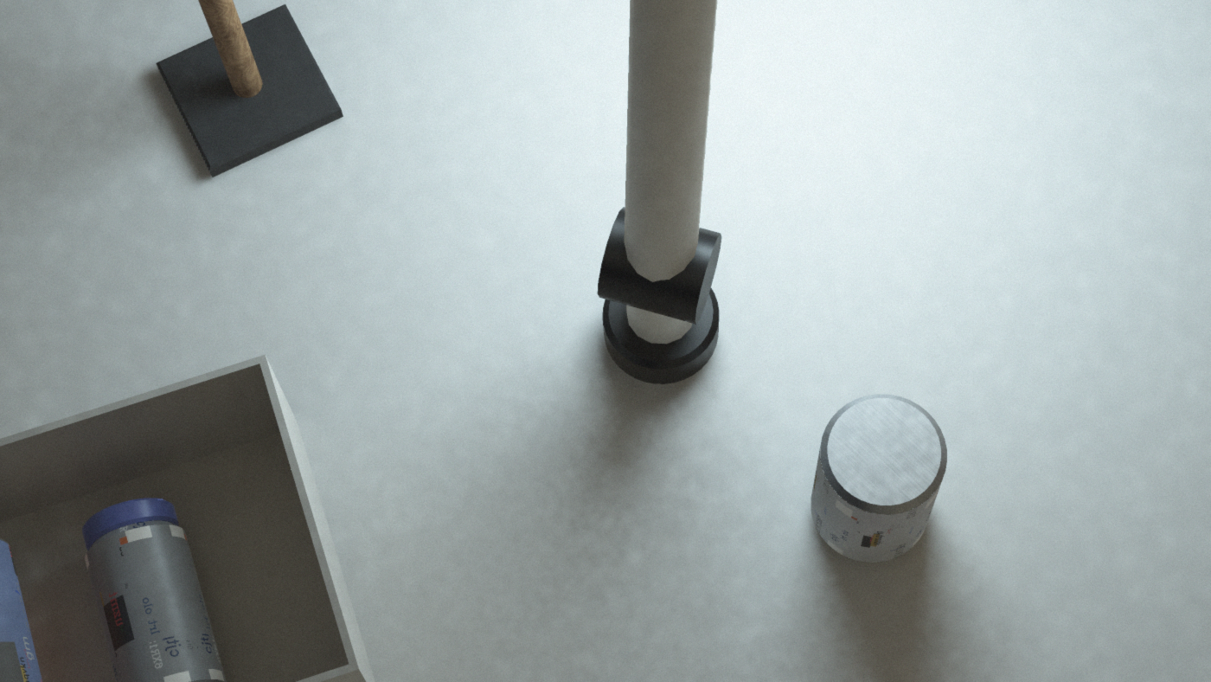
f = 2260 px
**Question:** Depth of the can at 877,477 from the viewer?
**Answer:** 4.3 ft

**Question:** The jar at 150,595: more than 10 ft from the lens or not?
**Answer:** no

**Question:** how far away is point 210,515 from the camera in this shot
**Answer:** 4.7 ft

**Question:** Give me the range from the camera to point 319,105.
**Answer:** 5.0 ft

